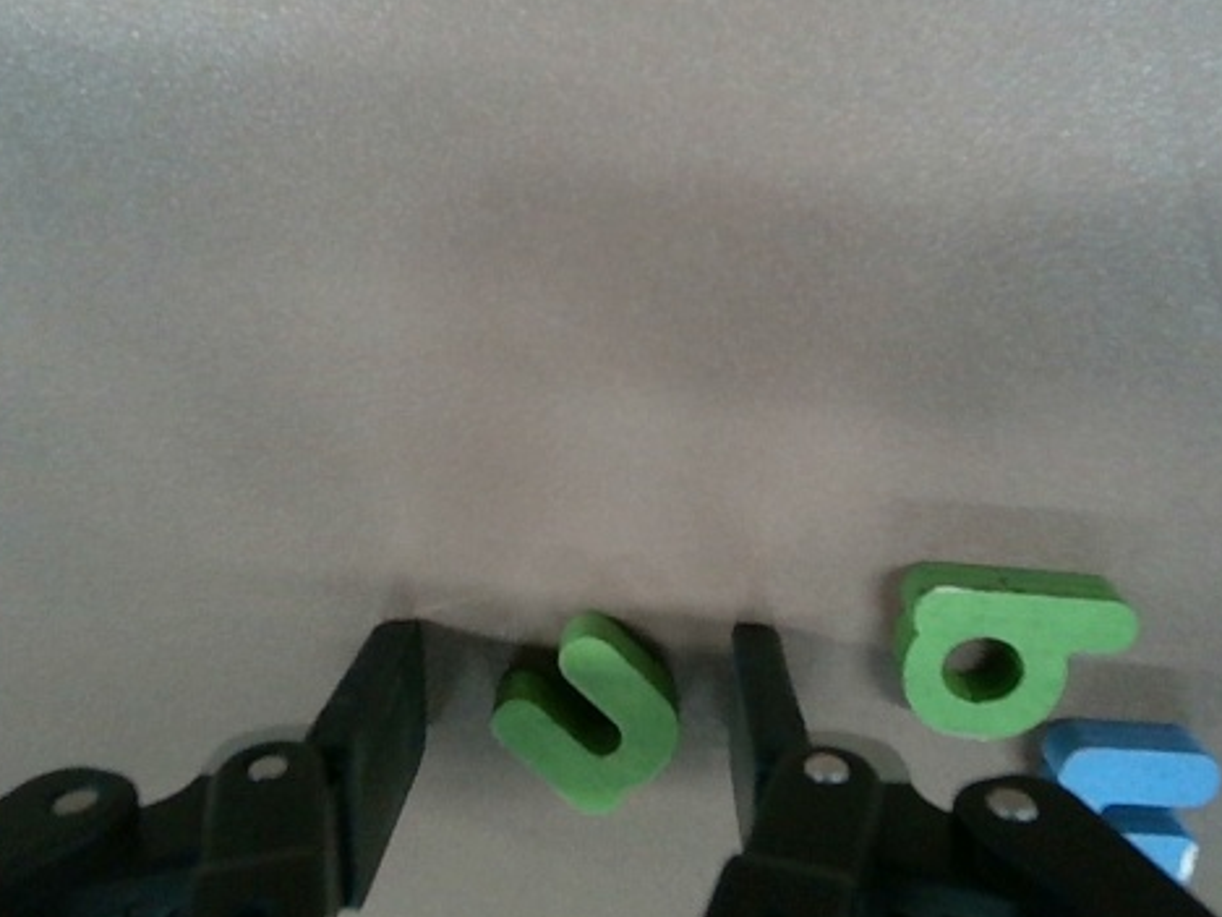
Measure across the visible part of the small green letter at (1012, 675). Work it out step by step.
Real size ≈ 2.4 cm
Endpoints: (1008, 734), (1021, 570)
Apparent size = √((1021 - 1008)² + (734 - 570)²) = 165 px
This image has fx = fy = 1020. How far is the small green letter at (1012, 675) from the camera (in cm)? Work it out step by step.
Depth = focal length · real size / apparent size = 1020 · 2.4 / 165 = 14.8 cm
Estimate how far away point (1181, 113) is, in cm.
13.6
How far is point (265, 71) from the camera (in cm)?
13.6
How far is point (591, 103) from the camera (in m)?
0.136
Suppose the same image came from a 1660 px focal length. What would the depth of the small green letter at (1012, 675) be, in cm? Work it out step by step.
Depth = focal length · real size / apparent size = 1660 · 2.4 / 165 = 24.1 cm
